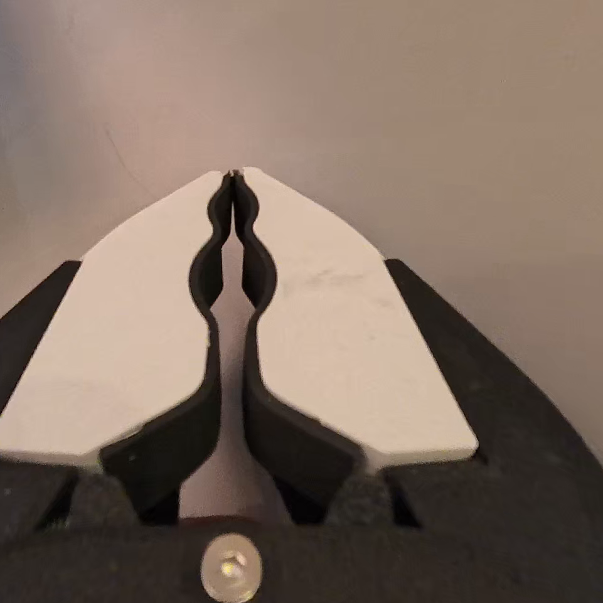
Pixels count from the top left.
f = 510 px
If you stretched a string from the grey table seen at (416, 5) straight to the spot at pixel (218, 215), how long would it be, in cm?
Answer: 10.1 cm
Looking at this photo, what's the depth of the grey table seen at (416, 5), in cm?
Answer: 15.0 cm
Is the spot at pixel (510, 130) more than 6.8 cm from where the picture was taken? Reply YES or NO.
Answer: YES
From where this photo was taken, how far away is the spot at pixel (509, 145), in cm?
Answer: 14.1 cm
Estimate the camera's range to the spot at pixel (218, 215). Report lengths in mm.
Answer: 108 mm
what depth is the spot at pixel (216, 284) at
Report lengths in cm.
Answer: 10.4 cm
